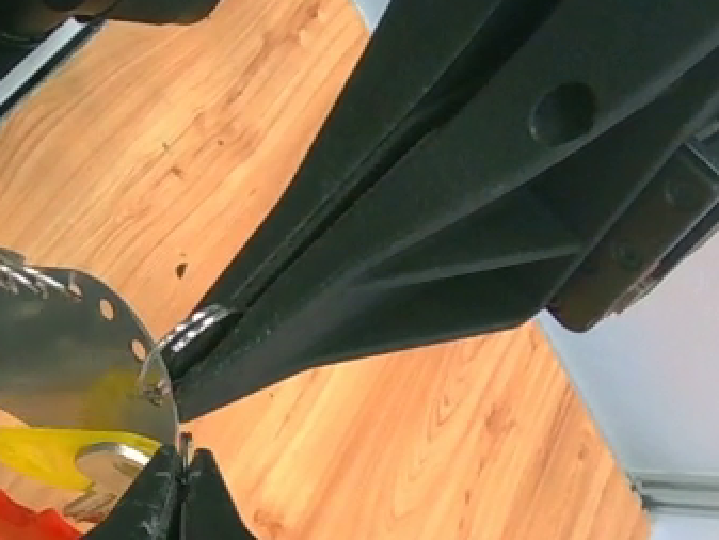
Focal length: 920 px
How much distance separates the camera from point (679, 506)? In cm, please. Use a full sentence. From where the picture was taken, point (679, 506) is about 97 centimetres away.
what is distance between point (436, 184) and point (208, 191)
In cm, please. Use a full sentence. Going straight from point (436, 184) to point (208, 191) covers 42 centimetres.
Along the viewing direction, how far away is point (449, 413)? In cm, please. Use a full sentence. The camera is separated from point (449, 413) by 71 centimetres.
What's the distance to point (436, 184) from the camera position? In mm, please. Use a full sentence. Along the camera's viewing axis, point (436, 184) is 145 millimetres out.
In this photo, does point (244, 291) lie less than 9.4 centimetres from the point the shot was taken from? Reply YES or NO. NO
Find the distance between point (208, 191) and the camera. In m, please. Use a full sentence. The camera sees point (208, 191) at a depth of 0.55 metres.
